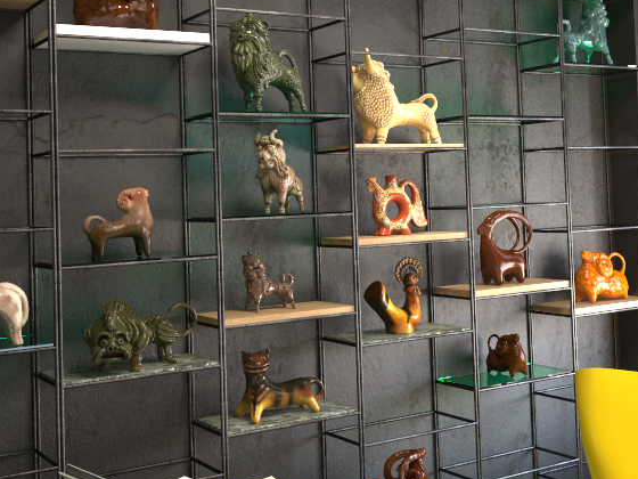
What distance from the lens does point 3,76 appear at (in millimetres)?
3162

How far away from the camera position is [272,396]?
3404 mm

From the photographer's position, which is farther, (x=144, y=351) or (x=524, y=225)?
(x=524, y=225)

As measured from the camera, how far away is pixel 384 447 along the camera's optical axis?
3.86m

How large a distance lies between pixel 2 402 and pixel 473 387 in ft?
5.33

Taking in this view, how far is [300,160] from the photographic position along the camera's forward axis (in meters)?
3.66

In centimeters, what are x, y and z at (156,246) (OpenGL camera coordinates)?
(-53, -2, -341)

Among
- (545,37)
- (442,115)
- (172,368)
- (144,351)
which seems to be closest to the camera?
(172,368)

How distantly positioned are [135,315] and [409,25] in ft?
5.11

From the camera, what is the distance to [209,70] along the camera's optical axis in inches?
137

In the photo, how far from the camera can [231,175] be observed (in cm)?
354

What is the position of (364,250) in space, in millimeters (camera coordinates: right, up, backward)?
(170, -40, -3805)

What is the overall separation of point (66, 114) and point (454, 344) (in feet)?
5.69

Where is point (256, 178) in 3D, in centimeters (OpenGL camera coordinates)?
(-21, 21, -341)

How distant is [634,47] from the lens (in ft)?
14.0

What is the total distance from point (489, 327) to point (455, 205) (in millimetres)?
523

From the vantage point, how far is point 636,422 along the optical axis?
9.84 ft

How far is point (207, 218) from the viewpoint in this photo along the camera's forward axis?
10.9 ft

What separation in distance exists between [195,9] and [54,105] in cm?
71

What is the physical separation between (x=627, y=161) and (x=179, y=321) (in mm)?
2112

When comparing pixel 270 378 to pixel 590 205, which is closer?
pixel 270 378

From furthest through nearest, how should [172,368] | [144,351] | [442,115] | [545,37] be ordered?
[545,37]
[442,115]
[144,351]
[172,368]
